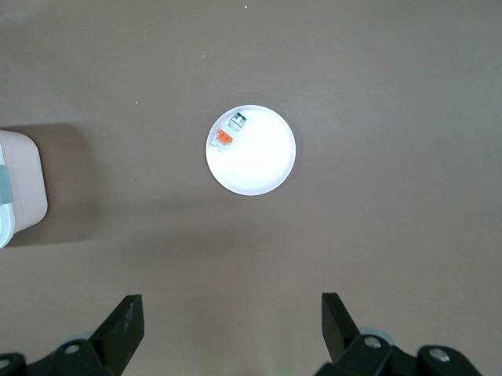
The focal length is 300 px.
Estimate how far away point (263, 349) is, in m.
0.697
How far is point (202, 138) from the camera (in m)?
0.638
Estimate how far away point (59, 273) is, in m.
0.675
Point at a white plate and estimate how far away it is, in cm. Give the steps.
Pixel: (256, 162)
Edges: (230, 110), (271, 190)
Size in the image = √((271 − 230)² + (190 − 110)²) = 90 px
Physical size ≈ 18.6 cm
Distance from the camera = focal length × physical size / size in the image = 300 × 18.6 / 90 = 62.0 cm
